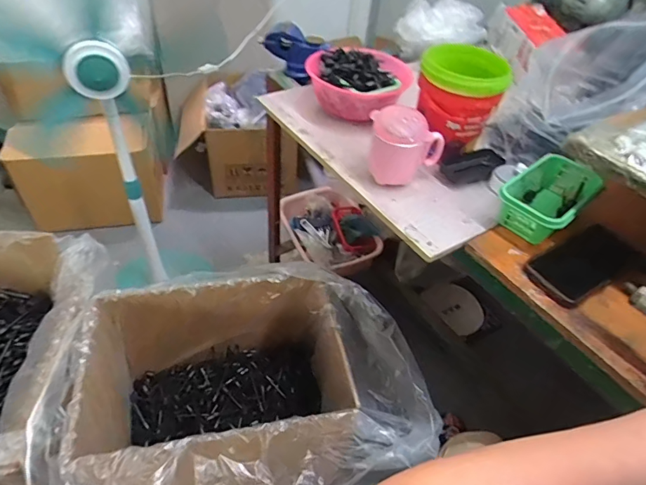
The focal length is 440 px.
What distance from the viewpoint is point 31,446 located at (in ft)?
2.10

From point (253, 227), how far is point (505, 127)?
1.01m

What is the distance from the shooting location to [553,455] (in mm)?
283

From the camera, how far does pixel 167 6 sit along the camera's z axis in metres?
1.80

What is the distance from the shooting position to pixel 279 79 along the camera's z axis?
37.98 inches

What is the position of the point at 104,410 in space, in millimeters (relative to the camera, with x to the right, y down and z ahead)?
(-389, 300, 785)

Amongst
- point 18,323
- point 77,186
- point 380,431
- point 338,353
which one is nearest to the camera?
point 380,431

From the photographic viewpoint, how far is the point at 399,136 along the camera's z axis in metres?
0.64

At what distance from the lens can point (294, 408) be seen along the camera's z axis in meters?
0.94

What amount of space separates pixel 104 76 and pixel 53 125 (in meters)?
0.64

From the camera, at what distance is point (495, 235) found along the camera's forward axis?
63.1 centimetres

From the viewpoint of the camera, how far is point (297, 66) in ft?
3.20

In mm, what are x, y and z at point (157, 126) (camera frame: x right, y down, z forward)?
(-638, -448, 1701)

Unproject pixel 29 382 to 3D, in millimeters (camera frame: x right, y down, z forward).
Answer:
(-489, 232, 734)

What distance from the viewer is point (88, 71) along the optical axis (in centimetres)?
80.4

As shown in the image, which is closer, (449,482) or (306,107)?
(449,482)

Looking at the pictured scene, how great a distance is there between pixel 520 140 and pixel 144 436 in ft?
3.00

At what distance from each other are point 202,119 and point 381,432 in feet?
4.58

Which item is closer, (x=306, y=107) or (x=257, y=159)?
(x=306, y=107)

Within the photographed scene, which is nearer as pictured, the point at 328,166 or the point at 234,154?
the point at 328,166

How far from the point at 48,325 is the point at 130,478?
368mm

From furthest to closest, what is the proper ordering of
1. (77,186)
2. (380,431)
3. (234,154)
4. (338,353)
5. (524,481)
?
(234,154) → (77,186) → (338,353) → (380,431) → (524,481)

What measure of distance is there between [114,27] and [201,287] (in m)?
1.11
